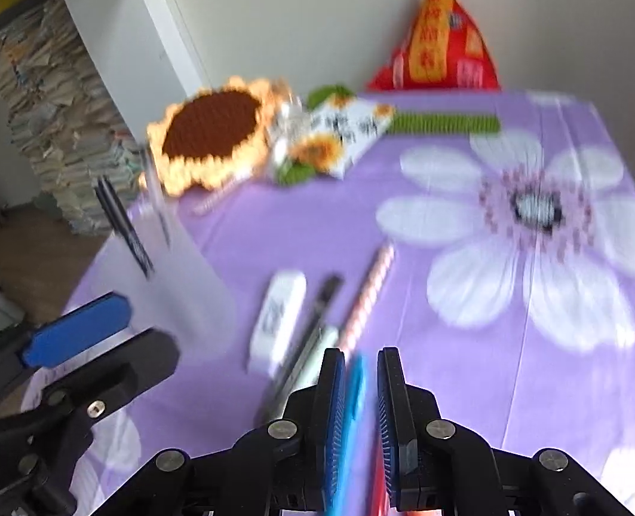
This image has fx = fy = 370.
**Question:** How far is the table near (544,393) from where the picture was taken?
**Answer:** About 175 millimetres.

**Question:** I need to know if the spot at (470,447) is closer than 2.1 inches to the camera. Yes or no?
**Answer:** no

